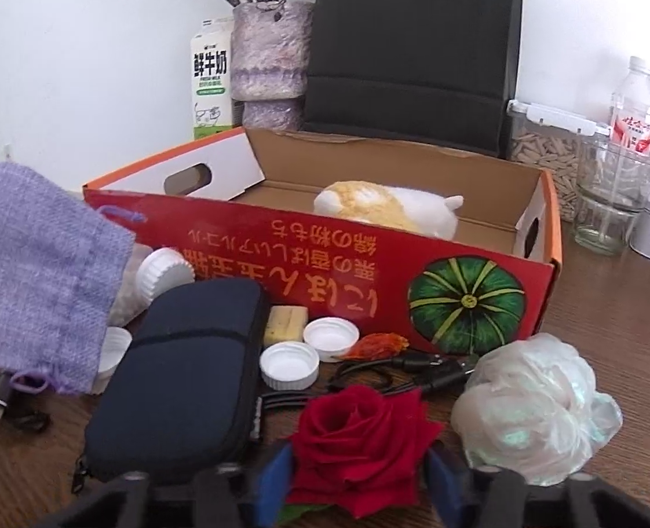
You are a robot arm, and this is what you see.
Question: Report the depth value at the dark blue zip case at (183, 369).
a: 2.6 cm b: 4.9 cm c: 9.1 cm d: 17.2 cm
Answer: d

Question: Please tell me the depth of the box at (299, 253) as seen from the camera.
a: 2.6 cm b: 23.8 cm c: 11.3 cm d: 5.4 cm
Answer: b

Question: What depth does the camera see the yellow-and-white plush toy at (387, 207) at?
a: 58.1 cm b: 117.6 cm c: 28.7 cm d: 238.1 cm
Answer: c

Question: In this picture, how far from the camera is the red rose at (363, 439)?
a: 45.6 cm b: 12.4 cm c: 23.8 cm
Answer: b

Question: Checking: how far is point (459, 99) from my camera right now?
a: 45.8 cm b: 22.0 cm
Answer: a

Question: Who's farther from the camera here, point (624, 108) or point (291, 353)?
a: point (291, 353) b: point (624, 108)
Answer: b

